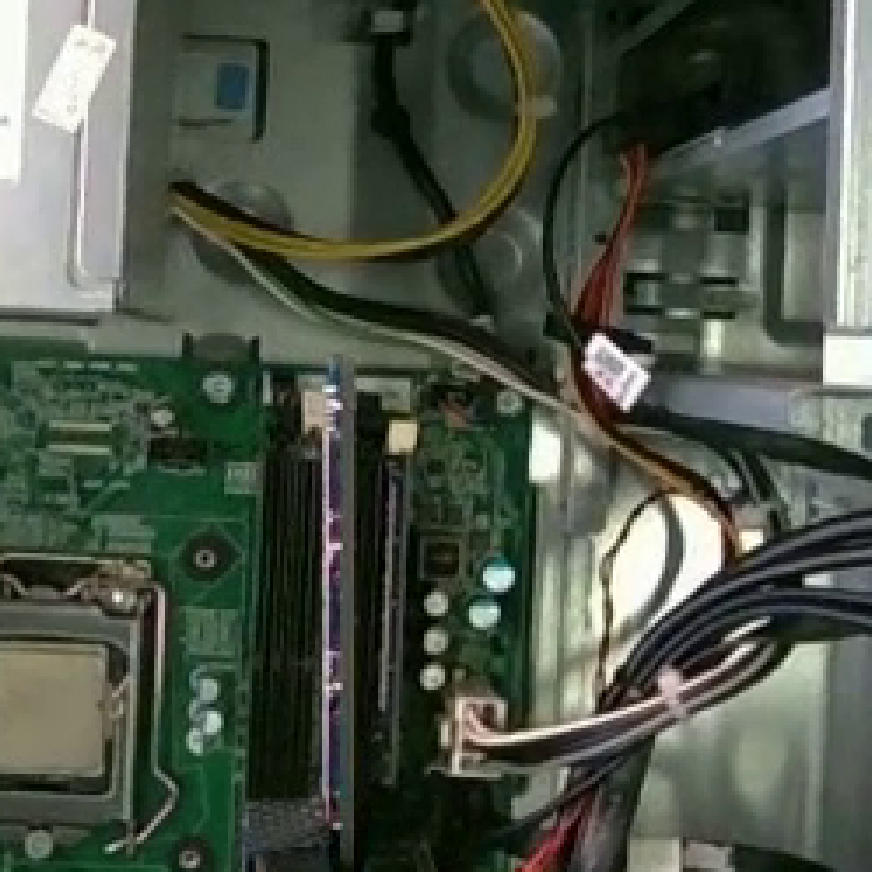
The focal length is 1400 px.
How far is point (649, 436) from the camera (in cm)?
33.3
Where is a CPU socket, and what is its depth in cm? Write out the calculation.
Location: (47, 705)
Edges: (43, 825), (55, 559)
Span in the image = √((55 − 43)² + (825 − 559)²) = 266 px
Actual span ≈ 6.5 cm
Depth = focal length × actual span ÷ span in the image = 1400 × 6.5 ÷ 266 = 34.2 cm
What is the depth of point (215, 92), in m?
0.36
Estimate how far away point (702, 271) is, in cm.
35.5
